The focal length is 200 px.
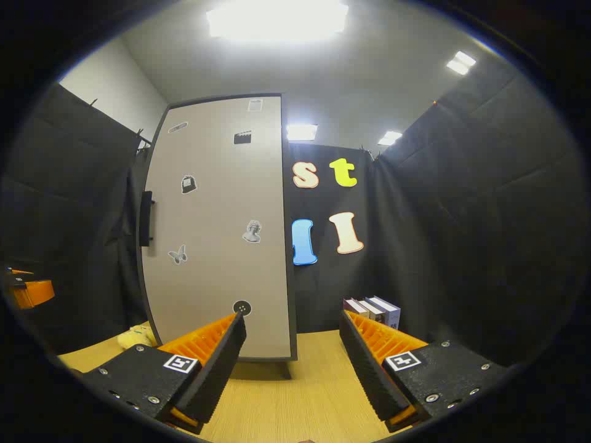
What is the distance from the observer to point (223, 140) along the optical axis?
0.436 metres

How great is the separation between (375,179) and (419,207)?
496 millimetres

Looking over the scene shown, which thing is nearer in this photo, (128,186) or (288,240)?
(288,240)

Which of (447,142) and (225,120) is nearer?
(225,120)

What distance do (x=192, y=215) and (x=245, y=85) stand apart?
252.1 cm

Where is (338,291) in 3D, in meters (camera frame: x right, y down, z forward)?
(0.270, 0.491, 1.124)

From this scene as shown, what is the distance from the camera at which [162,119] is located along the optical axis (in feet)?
1.412

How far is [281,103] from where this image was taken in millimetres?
468

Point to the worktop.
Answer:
(290,394)

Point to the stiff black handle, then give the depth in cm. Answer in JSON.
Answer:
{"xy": [146, 218], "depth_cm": 36.0}

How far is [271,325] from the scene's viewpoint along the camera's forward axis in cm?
39.4

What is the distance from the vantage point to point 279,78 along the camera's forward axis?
179.6 centimetres

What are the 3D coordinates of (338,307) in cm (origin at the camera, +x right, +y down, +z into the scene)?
(27.2, 60.5, 109.1)

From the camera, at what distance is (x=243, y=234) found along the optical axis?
413 millimetres

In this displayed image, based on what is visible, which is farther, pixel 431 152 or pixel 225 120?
pixel 431 152

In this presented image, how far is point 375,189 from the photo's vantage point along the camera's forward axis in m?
1.302

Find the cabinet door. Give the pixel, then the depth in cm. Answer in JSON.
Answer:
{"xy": [217, 227], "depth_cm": 40.9}

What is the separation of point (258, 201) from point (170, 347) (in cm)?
37.6

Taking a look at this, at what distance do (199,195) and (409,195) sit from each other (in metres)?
1.060

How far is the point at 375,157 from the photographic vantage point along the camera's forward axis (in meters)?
1.475
